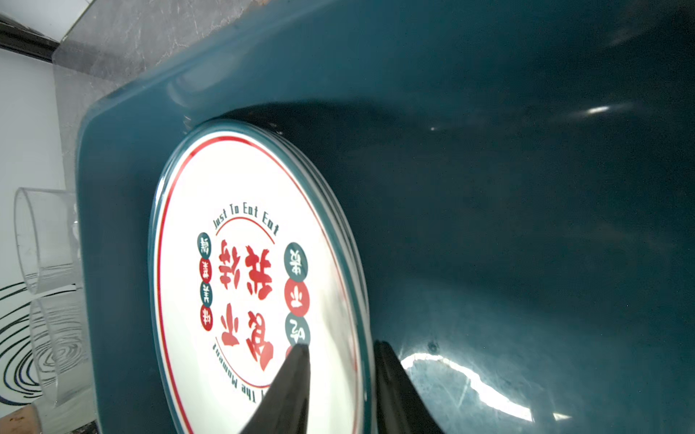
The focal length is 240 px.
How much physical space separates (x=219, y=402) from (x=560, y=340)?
204 millimetres

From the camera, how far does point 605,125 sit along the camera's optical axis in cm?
8.6

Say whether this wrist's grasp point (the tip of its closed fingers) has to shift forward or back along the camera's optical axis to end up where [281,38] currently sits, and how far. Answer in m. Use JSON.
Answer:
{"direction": "back", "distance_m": 0.020}

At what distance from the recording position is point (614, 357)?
0.090 meters

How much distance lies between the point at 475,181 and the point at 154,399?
299 mm

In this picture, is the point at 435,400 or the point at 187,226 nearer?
the point at 435,400

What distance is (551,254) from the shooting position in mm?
97

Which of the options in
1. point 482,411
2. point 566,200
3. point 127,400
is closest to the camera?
point 566,200

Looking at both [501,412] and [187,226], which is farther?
[187,226]

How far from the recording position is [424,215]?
0.121 meters

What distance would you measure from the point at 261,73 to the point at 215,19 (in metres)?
0.162

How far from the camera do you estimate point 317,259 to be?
112mm

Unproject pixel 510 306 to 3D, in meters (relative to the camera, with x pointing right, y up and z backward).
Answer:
(0.074, -0.037, -0.105)

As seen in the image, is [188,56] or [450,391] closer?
[188,56]

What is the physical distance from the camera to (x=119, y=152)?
175 mm

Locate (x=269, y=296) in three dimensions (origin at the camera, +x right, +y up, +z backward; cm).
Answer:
(-4.1, -4.5, -14.3)

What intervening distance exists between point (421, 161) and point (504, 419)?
0.116 meters

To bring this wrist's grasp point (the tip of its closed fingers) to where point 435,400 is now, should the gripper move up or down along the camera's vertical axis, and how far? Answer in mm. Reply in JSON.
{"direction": "down", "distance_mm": 39}

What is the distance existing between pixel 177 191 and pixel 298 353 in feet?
0.492

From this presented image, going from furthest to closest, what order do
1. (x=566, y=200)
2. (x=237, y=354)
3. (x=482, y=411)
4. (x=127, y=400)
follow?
1. (x=127, y=400)
2. (x=237, y=354)
3. (x=482, y=411)
4. (x=566, y=200)

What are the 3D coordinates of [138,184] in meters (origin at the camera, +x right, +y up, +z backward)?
(-0.167, 0.024, -0.202)

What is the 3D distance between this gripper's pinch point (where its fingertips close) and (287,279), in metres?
0.050

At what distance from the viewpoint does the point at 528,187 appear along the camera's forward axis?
0.099 metres

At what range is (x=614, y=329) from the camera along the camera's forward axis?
0.089 meters

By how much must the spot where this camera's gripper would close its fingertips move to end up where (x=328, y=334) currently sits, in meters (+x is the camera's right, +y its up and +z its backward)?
(-0.004, -0.001, -0.017)

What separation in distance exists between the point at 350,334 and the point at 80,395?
474mm

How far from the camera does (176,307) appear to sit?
196 mm
